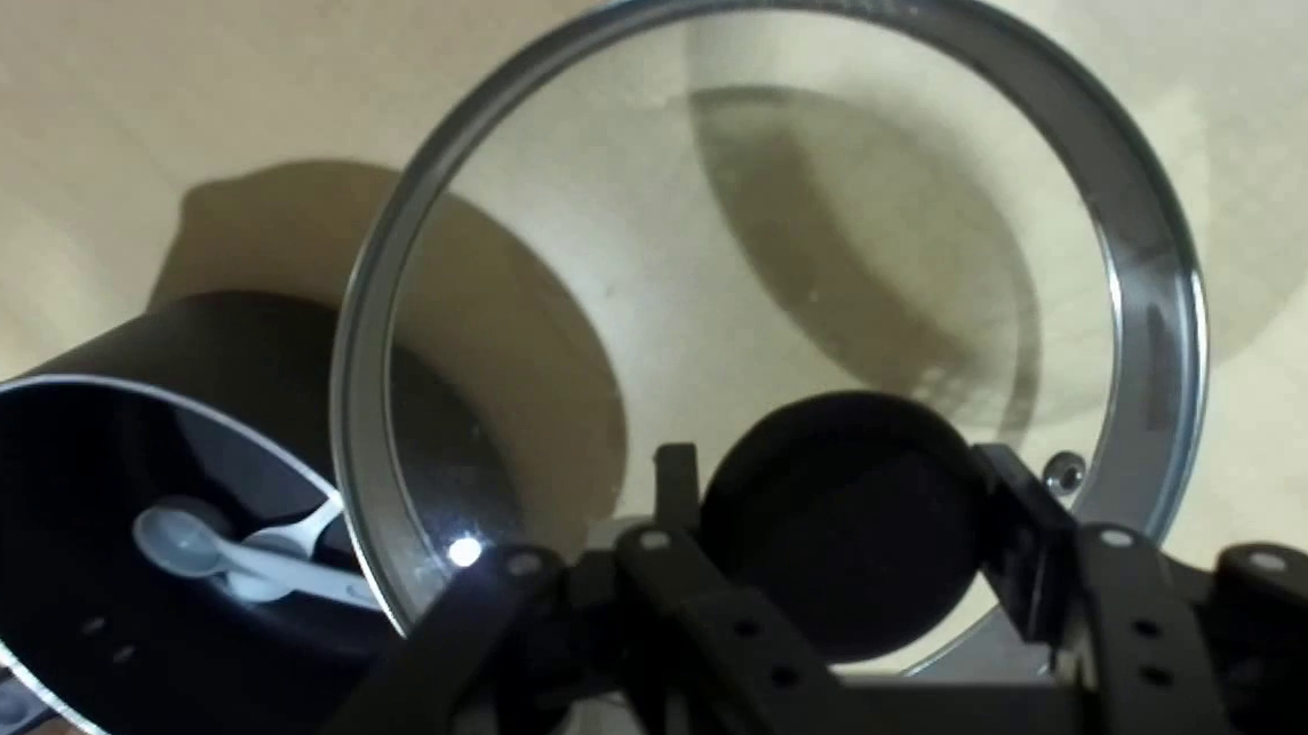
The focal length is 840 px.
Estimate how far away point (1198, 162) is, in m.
0.262
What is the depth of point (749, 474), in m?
0.144
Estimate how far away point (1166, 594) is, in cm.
10.4
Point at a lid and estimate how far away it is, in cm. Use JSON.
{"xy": [733, 215], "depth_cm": 29.6}
